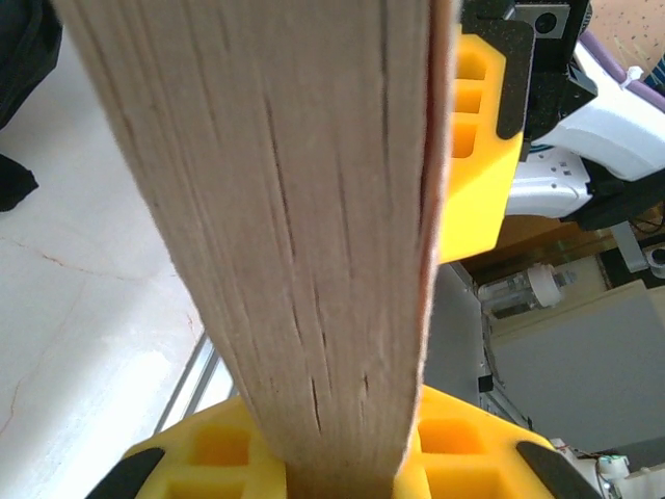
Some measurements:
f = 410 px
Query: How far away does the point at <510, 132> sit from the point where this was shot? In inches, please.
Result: That's 3.8 in.
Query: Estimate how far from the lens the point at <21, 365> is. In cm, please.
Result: About 23.1 cm from the camera.
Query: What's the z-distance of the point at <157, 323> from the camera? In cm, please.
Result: 30.5 cm or so.
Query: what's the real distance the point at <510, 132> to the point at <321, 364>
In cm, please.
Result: roughly 7.5 cm
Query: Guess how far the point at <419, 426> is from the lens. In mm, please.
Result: Somewhere near 69 mm.
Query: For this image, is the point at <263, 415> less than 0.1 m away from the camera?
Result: yes
